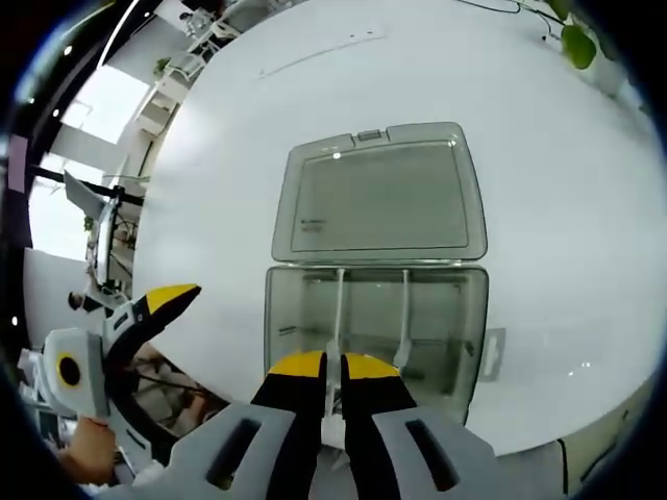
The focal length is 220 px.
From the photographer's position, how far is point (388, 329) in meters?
0.17

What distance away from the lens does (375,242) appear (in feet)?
0.52

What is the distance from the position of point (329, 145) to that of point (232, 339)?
0.804 feet

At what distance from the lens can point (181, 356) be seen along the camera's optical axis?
0.29 metres

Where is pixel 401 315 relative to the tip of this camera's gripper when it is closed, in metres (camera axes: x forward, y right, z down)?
(0.042, 0.050, -0.013)

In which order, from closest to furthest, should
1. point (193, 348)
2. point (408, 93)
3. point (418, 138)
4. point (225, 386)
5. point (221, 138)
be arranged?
1. point (418, 138)
2. point (408, 93)
3. point (225, 386)
4. point (193, 348)
5. point (221, 138)

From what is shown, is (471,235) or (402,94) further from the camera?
(402,94)

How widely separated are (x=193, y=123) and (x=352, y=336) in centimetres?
61.4

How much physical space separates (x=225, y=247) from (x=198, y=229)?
0.09 meters

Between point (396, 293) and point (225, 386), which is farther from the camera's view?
point (225, 386)

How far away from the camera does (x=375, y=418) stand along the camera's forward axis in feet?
0.18

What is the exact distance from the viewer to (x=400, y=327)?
6.54 inches

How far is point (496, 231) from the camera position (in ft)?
0.47

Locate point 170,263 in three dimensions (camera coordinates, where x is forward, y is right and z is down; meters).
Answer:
(0.335, -0.311, 0.015)

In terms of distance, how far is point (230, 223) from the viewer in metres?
0.27

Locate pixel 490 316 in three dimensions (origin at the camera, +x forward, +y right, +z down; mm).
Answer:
(138, 124, 48)

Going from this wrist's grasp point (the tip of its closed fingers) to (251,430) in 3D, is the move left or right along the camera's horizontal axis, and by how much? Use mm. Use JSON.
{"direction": "left", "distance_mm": 29}

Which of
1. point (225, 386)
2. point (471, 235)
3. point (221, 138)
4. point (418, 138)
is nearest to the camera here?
point (471, 235)

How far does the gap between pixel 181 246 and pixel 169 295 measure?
0.25 meters

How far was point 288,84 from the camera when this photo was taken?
0.28m

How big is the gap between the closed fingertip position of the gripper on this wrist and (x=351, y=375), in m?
0.04

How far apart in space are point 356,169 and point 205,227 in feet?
0.80

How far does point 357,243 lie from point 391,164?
0.236 ft

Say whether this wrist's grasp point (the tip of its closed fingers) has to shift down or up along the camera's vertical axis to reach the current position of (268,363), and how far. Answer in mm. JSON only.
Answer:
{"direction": "down", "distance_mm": 28}

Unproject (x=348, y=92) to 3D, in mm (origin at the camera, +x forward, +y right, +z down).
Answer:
(223, 18, -206)

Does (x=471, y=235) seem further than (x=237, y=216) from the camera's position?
No

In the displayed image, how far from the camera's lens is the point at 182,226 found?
32.8cm
